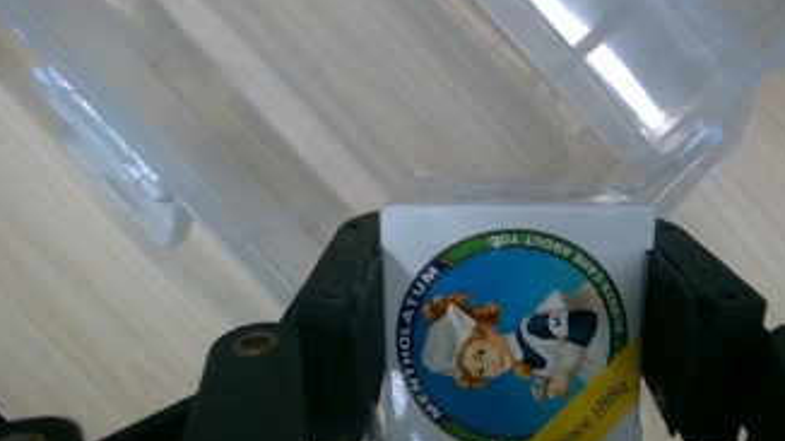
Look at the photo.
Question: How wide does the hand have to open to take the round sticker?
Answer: Maybe 0.036 m.

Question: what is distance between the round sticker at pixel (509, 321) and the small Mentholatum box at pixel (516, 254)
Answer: Somewhere around 0.011 m.

